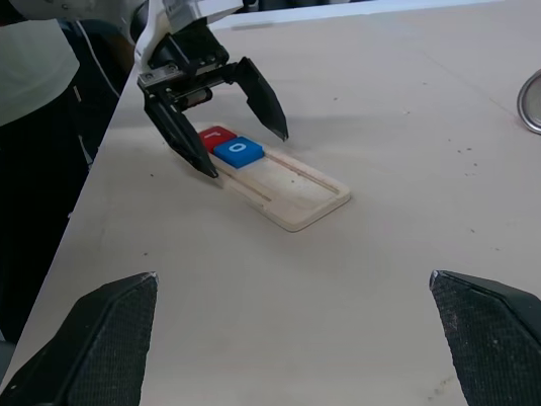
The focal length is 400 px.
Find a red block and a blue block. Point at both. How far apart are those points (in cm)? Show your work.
Red block: pixel (215, 136), depth: about 34.8 cm
Blue block: pixel (240, 151), depth: about 32.2 cm
Gap in the image plane: about 2.9 cm
Depth gap = 34.8 - 32.2 = 2.6 cm
Total distance = sqrt(gap in the image plane^2 + depth gap^2) = sqrt(2.9^2 + 2.6^2) = 3.9 cm
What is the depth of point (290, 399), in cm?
16.3
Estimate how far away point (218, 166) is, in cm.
31.5
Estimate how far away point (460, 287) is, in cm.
8.8
